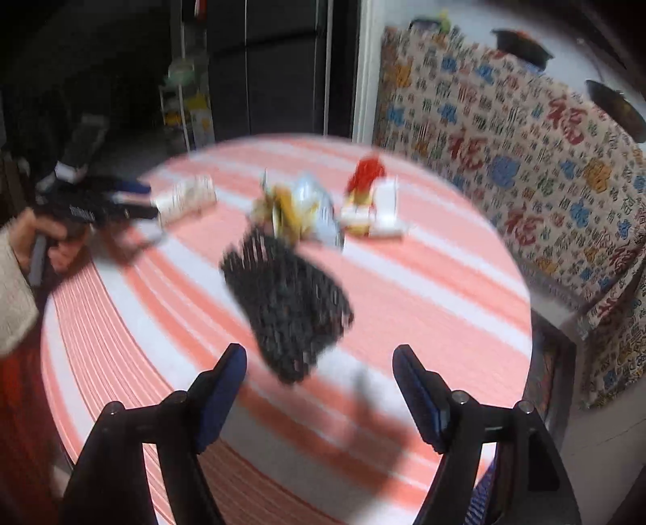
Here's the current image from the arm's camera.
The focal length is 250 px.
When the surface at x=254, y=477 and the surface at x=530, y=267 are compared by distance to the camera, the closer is the surface at x=254, y=477.
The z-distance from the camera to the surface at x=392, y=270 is 9 inches.
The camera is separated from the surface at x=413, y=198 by 12 inches.
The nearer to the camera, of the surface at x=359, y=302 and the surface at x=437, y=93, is the surface at x=359, y=302.
